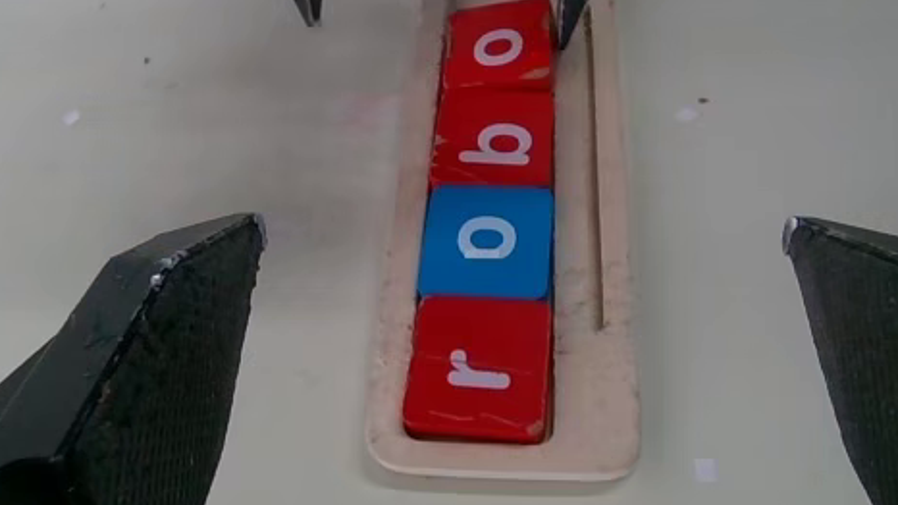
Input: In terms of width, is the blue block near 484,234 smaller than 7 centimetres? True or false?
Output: true
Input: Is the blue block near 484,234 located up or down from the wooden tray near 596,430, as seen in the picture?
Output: up
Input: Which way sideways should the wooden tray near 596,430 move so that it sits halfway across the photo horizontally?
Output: left
